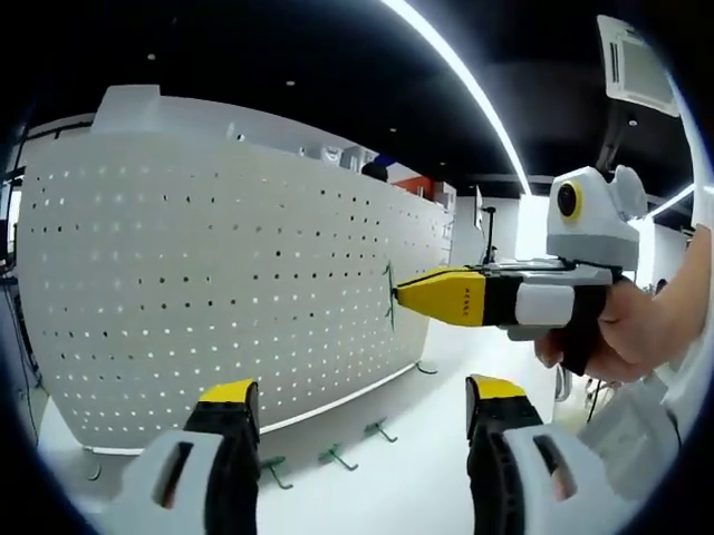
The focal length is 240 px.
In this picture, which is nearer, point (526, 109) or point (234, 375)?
point (234, 375)

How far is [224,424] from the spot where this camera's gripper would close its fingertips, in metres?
0.079

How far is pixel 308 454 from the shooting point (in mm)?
243

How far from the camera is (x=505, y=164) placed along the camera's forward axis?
3508 mm

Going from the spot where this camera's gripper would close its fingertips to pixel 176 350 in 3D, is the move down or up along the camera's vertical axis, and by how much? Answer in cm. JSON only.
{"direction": "down", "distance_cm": 3.0}

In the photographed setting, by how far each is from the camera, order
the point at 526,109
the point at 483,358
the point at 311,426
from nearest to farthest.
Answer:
the point at 311,426 < the point at 483,358 < the point at 526,109

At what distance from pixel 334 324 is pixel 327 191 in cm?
18.1

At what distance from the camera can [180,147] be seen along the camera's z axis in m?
0.150

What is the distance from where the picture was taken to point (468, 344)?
2.145ft

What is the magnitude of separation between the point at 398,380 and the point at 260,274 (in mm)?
365

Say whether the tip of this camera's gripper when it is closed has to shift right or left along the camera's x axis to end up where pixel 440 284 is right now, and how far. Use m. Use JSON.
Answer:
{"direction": "right", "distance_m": 0.043}

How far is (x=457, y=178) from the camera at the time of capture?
4595 mm

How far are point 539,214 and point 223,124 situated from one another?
594.3 cm

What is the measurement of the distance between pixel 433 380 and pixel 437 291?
42.9 cm

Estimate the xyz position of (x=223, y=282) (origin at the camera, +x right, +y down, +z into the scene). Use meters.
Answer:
(-0.139, 0.010, 0.212)

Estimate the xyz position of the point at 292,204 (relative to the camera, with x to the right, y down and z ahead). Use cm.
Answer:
(-7.6, -7.7, 25.2)

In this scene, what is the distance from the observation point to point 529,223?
4241 mm

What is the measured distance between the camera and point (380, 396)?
400 mm

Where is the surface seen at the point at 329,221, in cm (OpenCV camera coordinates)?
(-3.8, -6.5, 29.1)

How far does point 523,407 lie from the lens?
0.066 m

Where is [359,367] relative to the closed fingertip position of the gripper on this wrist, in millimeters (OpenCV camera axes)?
(2, 113, 260)

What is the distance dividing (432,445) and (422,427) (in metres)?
0.043

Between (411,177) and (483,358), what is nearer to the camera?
(483,358)

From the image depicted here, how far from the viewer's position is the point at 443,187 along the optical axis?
4.524 metres

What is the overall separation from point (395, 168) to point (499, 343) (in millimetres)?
3887

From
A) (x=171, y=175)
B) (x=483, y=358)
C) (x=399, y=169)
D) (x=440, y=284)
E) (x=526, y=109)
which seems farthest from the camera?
(x=399, y=169)
